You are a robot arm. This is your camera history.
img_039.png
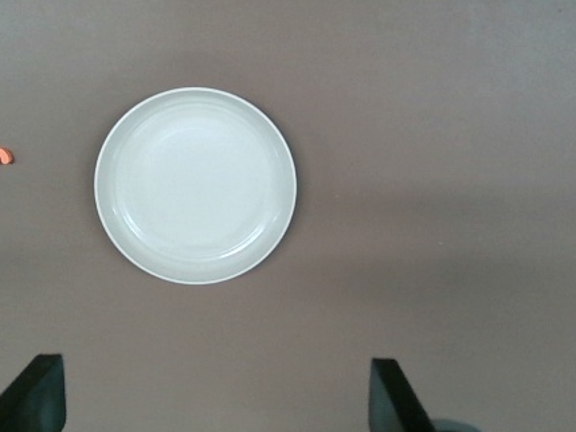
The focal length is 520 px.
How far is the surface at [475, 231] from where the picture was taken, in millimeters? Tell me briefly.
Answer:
Around 579 mm.
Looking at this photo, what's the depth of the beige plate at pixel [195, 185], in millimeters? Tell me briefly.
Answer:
530 mm, roughly.
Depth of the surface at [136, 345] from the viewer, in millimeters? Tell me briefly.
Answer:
About 572 mm from the camera.
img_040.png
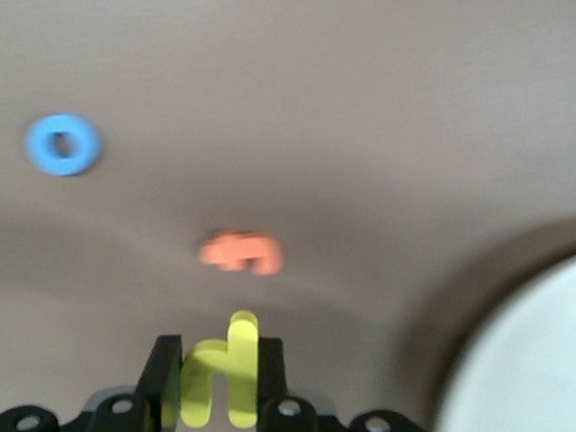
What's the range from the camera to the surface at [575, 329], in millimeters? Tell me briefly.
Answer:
It's roughly 264 mm from the lens.
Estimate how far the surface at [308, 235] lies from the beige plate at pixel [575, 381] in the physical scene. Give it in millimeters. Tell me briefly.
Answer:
roughly 158 mm
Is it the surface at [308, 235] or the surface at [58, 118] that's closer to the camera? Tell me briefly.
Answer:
It's the surface at [58, 118].
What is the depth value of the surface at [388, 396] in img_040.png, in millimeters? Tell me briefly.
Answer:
The camera is 266 mm from the surface at [388, 396] in img_040.png.
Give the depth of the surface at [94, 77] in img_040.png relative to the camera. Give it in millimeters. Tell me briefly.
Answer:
About 204 mm.
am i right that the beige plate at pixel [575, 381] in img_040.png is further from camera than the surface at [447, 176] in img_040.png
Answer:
Yes.
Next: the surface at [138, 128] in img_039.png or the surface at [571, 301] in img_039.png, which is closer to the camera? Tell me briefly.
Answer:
The surface at [138, 128] in img_039.png is closest.
